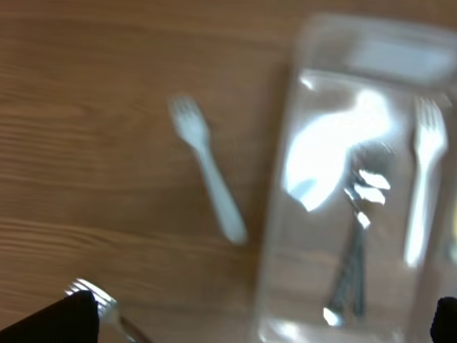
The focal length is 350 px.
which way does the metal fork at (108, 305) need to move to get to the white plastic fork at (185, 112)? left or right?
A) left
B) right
B
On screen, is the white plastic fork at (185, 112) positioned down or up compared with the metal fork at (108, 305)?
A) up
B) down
A
